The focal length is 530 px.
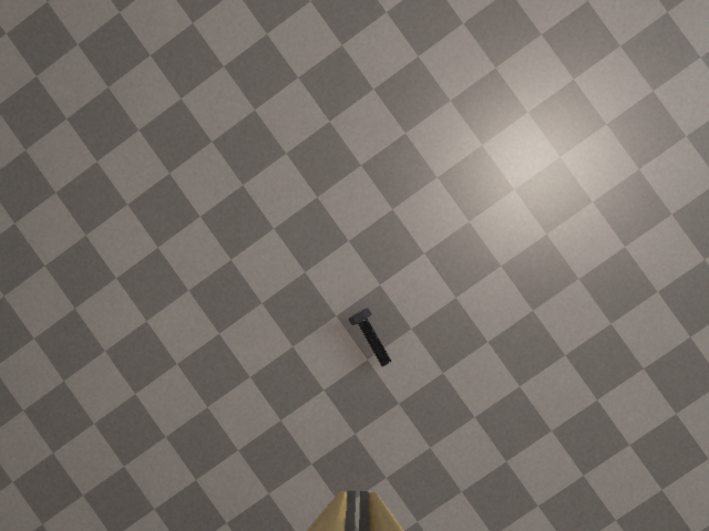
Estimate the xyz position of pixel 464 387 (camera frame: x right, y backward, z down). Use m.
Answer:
(0.053, -0.254, 0.058)

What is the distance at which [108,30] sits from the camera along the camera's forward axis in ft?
0.851

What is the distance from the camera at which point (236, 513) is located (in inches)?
10.28

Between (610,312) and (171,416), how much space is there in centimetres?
21.7

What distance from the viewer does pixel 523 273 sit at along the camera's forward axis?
0.252 metres

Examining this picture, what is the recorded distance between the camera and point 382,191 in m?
0.254

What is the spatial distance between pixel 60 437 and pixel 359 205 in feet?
0.617

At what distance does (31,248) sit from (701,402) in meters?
0.330

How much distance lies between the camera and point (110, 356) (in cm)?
26.3

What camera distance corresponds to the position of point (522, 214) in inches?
9.89

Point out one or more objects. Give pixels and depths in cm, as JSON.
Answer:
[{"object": "bolt", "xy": [370, 335], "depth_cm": 24.9}]

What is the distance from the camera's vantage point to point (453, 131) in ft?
0.826

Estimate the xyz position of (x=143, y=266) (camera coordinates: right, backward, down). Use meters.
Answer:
(-0.103, -0.261, 0.000)

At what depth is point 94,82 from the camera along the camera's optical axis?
0.260 meters

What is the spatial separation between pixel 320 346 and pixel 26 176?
0.168m
